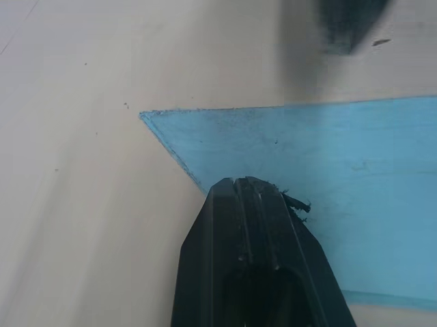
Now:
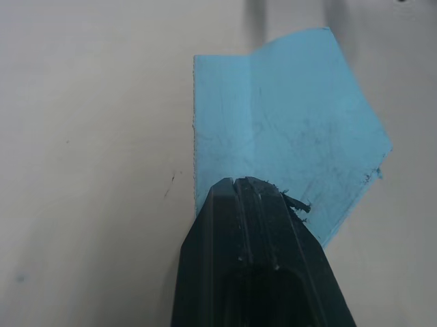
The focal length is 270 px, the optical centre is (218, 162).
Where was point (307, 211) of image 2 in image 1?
moved
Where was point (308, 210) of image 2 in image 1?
moved
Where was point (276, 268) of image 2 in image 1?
on the gripper
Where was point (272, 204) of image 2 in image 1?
on the gripper
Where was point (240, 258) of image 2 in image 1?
on the gripper
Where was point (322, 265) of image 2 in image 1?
on the gripper
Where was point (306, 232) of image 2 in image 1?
on the gripper
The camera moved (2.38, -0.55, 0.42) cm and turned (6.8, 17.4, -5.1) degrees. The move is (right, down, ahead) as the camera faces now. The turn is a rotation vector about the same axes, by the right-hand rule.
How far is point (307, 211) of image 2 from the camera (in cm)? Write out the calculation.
In image 1: it moved, so can't triangulate
Estimated depth: about 9.1 cm
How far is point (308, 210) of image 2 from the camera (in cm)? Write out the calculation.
In image 1: it moved, so can't triangulate
Estimated depth: about 9.1 cm
